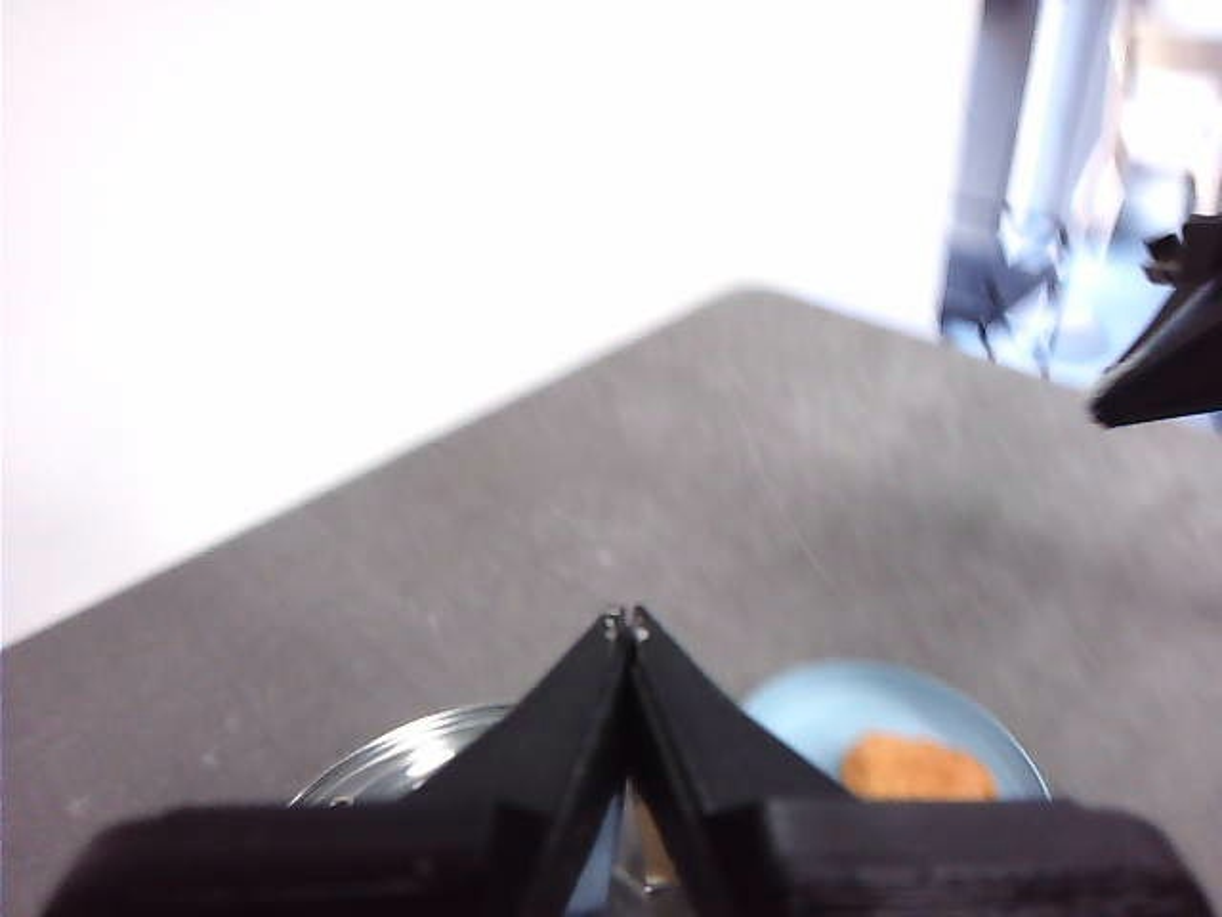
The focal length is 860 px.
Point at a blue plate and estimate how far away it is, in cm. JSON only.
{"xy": [821, 705], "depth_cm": 61.2}
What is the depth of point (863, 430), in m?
0.90
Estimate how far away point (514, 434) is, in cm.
92.9
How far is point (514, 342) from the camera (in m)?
0.98
